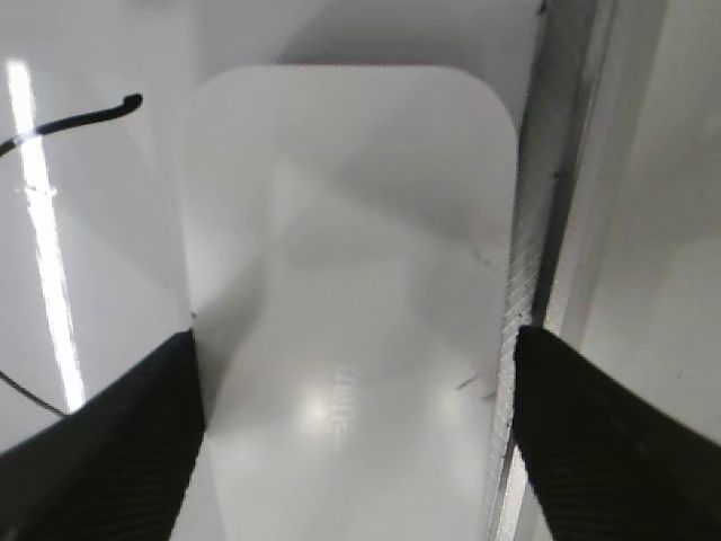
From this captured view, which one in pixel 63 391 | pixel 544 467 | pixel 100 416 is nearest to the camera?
pixel 100 416

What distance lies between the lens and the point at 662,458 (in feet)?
0.240

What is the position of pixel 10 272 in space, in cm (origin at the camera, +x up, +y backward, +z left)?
(-0.6, -14.3, 9.0)

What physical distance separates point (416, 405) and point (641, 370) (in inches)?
2.75

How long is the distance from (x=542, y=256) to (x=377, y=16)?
67mm

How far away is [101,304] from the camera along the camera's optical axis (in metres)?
0.145

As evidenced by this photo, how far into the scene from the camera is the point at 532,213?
0.128 m

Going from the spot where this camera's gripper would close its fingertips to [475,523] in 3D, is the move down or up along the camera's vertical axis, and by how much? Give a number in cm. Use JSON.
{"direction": "down", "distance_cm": 3.9}

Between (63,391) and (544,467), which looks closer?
(544,467)

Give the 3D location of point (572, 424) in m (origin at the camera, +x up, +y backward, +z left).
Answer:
(-0.029, -0.092, -0.035)

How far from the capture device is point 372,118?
0.098 meters

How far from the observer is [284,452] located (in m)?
0.120

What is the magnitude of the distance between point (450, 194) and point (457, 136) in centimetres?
1.0

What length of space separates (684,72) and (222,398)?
0.389 ft

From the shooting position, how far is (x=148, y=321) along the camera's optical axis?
5.75 inches

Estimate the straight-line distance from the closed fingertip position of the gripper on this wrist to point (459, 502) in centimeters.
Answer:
4.0

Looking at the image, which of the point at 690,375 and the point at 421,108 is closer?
the point at 421,108

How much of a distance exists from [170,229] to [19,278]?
44 millimetres

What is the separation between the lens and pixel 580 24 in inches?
4.45

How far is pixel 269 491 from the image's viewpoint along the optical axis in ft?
0.407

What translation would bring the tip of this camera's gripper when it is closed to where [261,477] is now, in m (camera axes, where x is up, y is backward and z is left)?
(-0.025, -0.001, 0.021)

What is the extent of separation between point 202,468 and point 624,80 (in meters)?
0.151

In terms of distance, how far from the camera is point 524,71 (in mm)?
116

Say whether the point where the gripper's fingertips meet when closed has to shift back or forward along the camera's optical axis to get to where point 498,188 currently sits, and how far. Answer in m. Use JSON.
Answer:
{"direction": "back", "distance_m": 0.020}

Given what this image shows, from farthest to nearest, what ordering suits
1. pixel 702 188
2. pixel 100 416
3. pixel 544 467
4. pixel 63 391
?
pixel 63 391 → pixel 702 188 → pixel 544 467 → pixel 100 416

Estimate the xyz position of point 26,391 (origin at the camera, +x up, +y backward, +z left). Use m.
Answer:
(-0.040, -0.158, 0.095)

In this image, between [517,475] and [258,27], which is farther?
[517,475]
